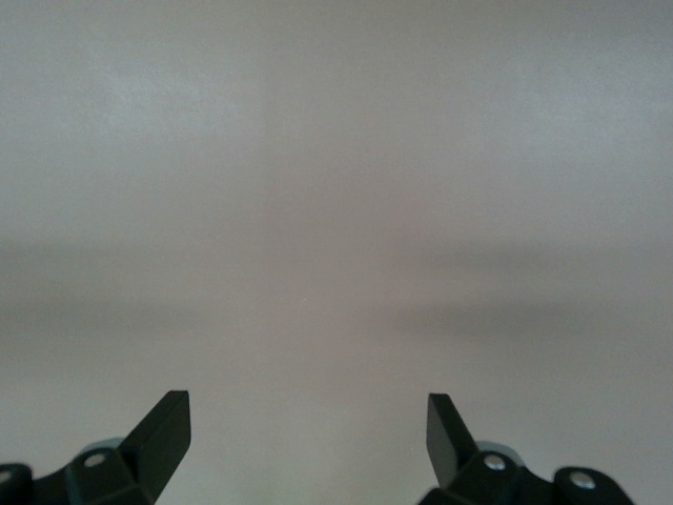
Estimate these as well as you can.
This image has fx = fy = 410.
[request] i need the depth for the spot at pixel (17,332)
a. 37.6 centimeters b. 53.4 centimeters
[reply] b. 53.4 centimeters
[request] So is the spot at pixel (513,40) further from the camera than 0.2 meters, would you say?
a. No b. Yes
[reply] b. Yes
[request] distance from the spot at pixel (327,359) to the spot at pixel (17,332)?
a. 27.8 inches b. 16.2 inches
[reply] b. 16.2 inches
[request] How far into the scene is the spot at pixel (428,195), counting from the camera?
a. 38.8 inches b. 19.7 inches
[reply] b. 19.7 inches
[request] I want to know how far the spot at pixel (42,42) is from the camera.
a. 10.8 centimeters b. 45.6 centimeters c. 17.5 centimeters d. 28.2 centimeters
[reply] b. 45.6 centimeters
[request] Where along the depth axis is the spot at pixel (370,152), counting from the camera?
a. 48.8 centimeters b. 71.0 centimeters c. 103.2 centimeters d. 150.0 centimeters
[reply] a. 48.8 centimeters
